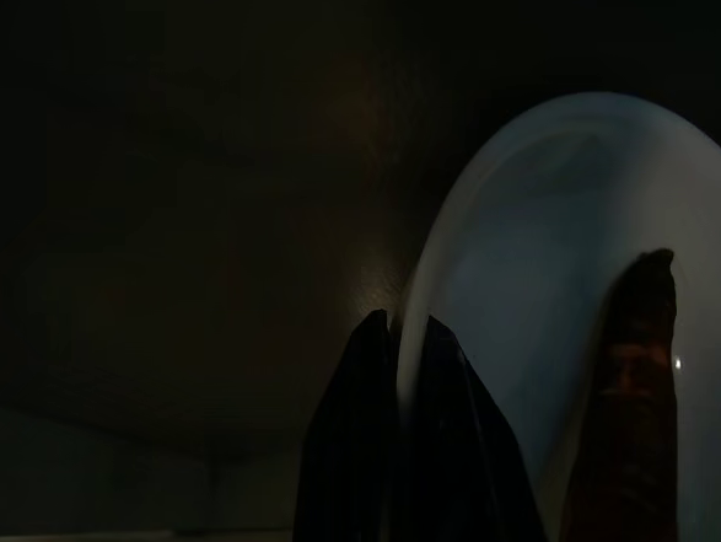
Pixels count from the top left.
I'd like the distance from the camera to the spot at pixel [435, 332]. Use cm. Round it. 8 centimeters
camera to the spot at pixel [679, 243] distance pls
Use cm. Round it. 14 centimeters
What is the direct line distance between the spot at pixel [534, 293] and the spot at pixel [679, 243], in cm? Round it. 5 centimeters
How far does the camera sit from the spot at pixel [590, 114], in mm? 117 millimeters
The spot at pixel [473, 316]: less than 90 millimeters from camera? No
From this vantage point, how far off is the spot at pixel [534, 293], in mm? 127 millimeters
